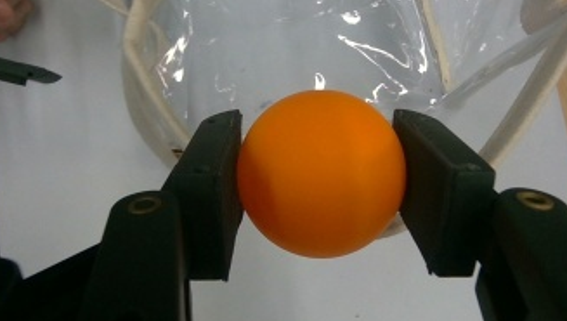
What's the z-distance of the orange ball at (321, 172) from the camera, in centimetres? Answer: 8.7 centimetres.
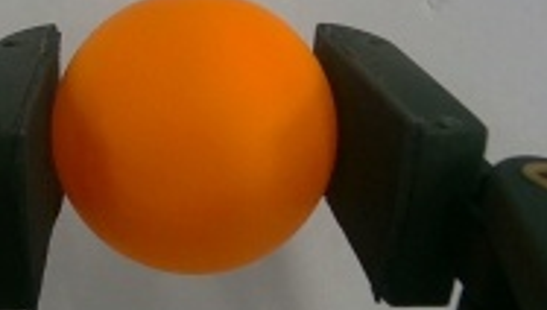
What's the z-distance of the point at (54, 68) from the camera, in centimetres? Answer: 9.6 centimetres.
